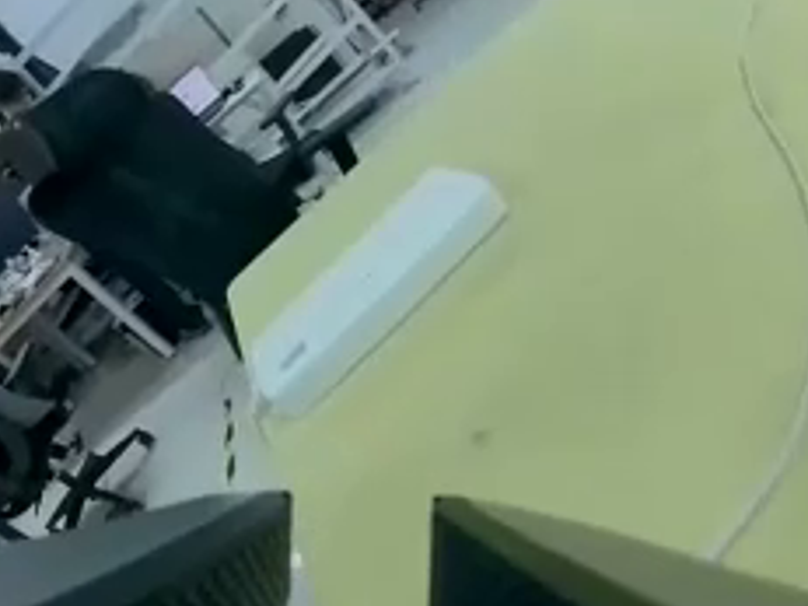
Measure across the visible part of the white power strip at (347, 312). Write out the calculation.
Real size: about 22.6 cm
Edge pixels: (259, 398), (486, 179)
Size in the image = sqrt((486 - 259)^2 + (398 - 179)^2) = 315 px
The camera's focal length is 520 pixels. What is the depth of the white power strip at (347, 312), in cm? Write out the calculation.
Depth = focal length * real size / size in the image = 520 * 22.6 / 315 = 37.3 cm
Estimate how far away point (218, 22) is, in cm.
434.9
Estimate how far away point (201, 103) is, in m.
2.614
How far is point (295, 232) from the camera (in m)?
0.626
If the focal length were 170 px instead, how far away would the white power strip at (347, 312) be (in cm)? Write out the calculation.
Depth = focal length * real size / size in the image = 170 * 22.6 / 315 = 12.2 cm
